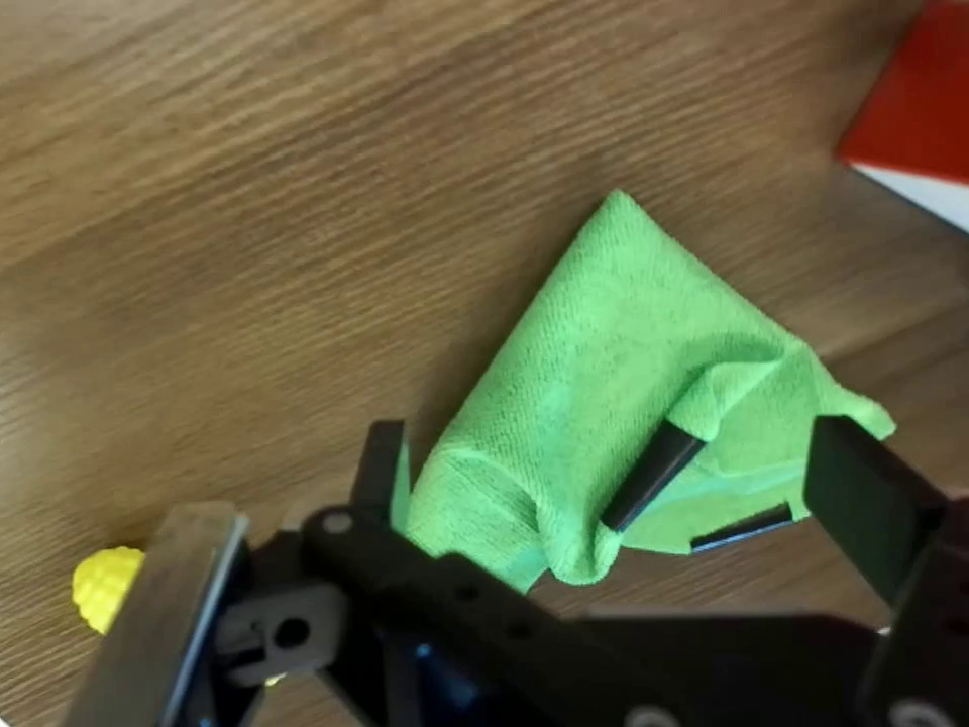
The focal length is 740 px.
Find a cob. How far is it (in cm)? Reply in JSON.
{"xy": [104, 588], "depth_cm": 27.7}
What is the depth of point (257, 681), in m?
0.113
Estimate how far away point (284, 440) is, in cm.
29.0
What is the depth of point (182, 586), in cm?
9.8
